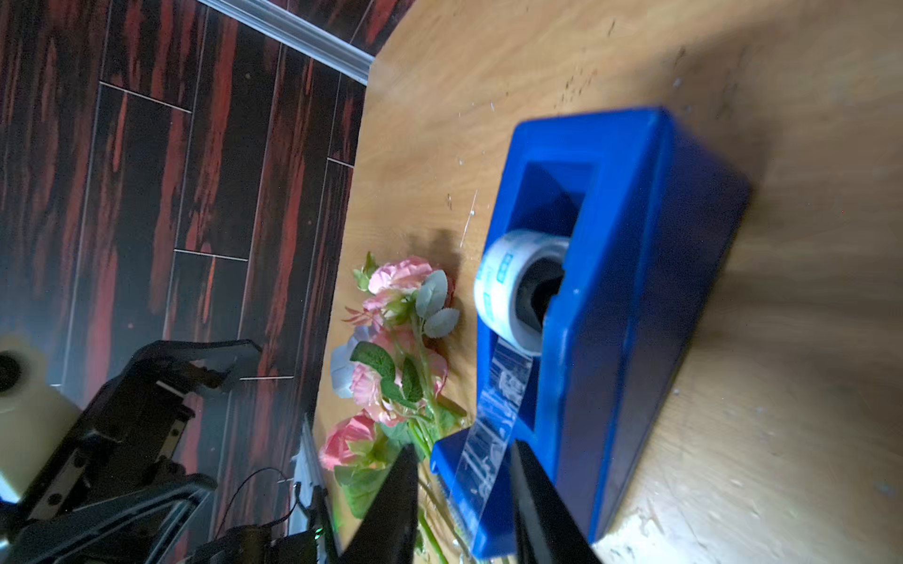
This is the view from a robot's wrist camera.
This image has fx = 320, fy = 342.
Going from the bottom of the image toward the top, which do you get to later: the whitish tape roll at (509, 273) or the blue dispenser?

the blue dispenser

If this photo were printed on thin paper and viewed from the front, which side would the blue dispenser be on, right or left?

right

For the blue dispenser to come early in a sideways sweep across the picture, which side should the sweep start on, left or right?

right

With pixel rows counted downward from the top edge, which has the smaller row number, the blue dispenser or the whitish tape roll?

the blue dispenser

